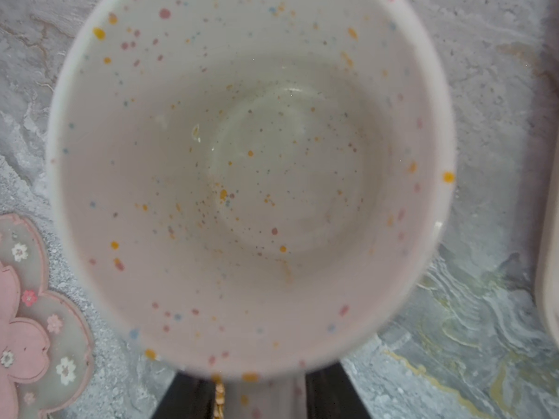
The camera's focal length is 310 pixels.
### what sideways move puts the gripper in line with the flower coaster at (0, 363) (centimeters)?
Left: 16.4 centimeters.

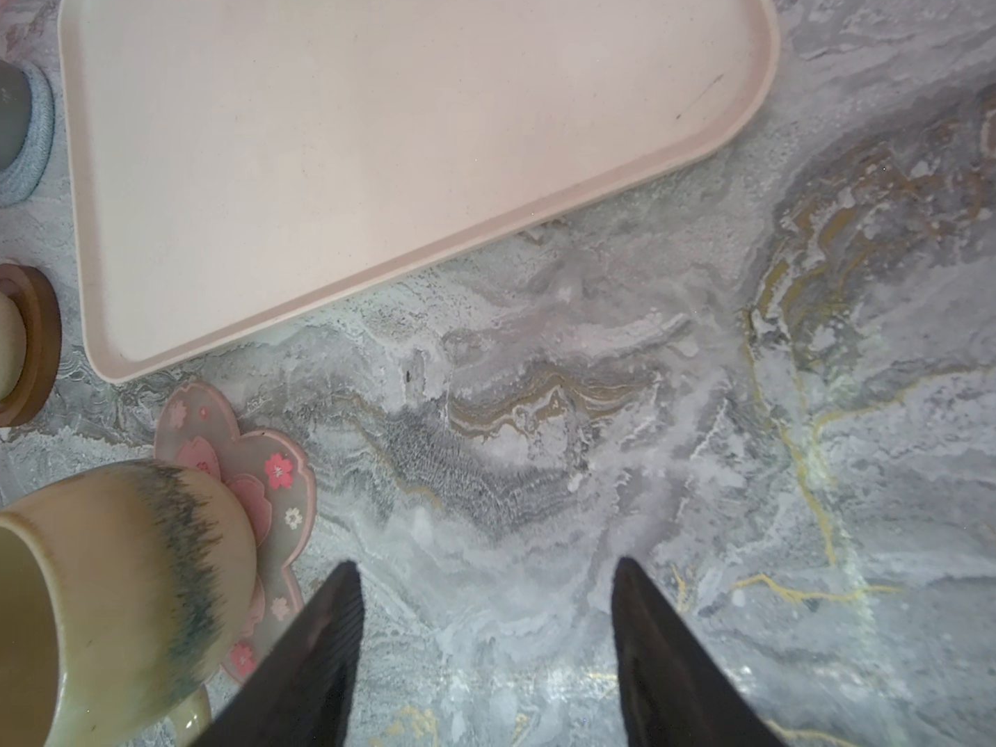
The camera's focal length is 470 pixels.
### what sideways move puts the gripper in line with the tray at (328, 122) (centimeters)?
Left: 7.5 centimeters.

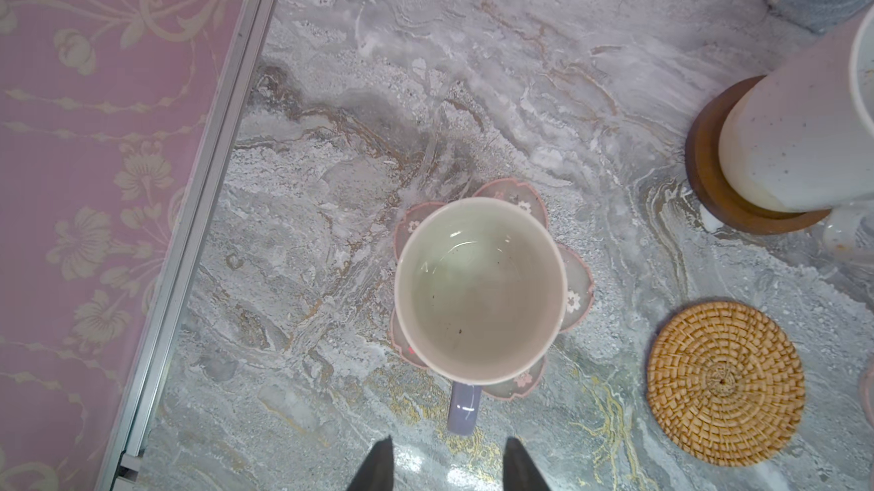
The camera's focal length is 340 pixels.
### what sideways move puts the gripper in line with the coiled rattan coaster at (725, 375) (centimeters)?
Right: 20.0 centimeters.

